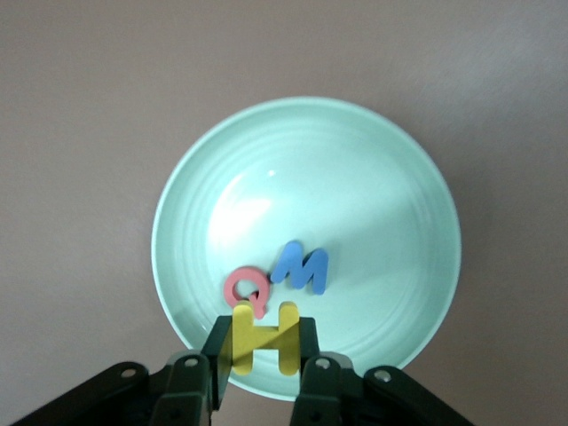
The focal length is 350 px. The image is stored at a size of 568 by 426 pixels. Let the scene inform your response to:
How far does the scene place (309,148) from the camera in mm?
232

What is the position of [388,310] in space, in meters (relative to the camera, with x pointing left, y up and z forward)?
(-0.072, -0.066, 0.242)

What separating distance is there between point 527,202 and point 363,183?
0.389ft

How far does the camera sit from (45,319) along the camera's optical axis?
25.8cm

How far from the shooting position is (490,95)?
0.234 m

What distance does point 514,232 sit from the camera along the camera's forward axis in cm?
24.3

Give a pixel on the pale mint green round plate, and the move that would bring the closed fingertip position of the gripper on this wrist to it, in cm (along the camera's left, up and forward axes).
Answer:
(390, 186), offset (-8.0, 8.2, 6.7)

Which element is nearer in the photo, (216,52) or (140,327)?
(216,52)

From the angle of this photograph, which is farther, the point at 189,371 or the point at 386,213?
the point at 386,213

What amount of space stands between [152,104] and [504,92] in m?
0.244

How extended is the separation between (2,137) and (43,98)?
4.2 cm

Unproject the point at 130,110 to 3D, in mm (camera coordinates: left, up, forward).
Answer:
(111, 75, 242)

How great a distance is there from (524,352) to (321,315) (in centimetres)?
15.3

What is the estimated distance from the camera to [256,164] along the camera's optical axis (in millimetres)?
235

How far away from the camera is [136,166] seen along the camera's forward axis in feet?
0.805

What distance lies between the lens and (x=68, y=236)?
0.252 meters

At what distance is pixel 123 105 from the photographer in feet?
0.792

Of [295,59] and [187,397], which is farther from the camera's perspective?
[295,59]
